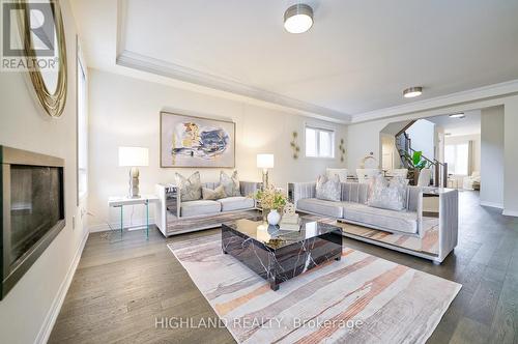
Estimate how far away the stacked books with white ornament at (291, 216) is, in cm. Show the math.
Opposite edges: (289, 202), (289, 230)
Real size: about 31.5 cm
Apparent size = 230 - 202 = 28 px
Focal length: about 220 px
Distance from the camera = focal length * real size / apparent size = 220 * 31.5 / 28 = 247.5 cm
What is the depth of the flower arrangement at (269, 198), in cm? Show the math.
Opposite edges: (254, 197), (287, 198)
Real size: about 36.6 cm
Apparent size = sqrt((287 - 254)^2 + (198 - 197)^2) = 33 px
Distance from the camera = focal length * real size / apparent size = 220 * 36.6 / 33 = 244.0 cm
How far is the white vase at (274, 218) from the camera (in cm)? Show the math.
Opposite edges: (274, 209), (274, 225)
Real size: about 18.4 cm
Apparent size = 225 - 209 = 16 px
Distance from the camera = focal length * real size / apparent size = 220 * 18.4 / 16 = 253.0 cm
